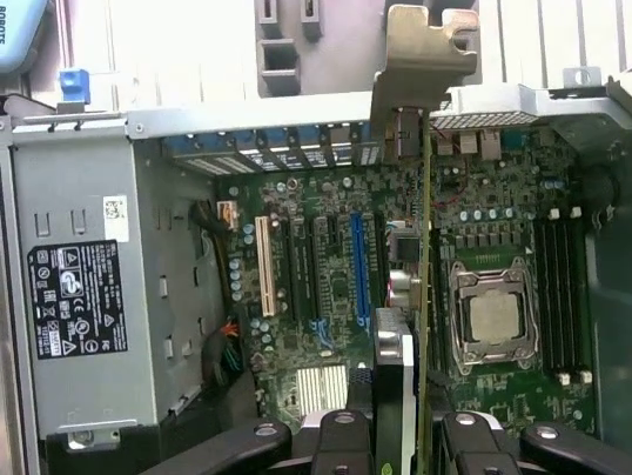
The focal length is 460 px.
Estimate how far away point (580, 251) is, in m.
0.424
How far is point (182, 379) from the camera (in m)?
0.305
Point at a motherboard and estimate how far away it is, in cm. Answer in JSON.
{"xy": [314, 232], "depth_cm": 40.9}
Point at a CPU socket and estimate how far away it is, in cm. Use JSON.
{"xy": [491, 321], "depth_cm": 41.2}
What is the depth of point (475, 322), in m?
0.412
